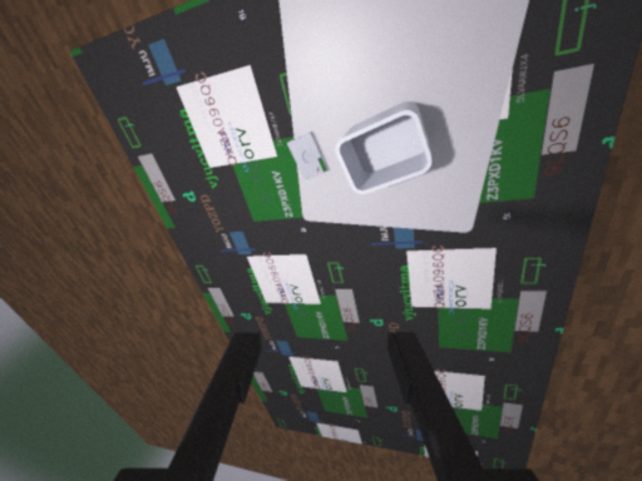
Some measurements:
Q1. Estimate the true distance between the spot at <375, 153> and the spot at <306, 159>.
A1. About 0.13 m

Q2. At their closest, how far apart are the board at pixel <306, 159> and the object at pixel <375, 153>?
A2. About 0.05 m

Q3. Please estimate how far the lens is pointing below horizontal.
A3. About 54 deg

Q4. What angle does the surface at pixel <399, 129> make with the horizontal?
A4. About 0 deg

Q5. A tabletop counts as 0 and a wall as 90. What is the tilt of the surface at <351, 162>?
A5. About 89 deg

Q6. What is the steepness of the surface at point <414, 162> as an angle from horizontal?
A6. About 89 deg

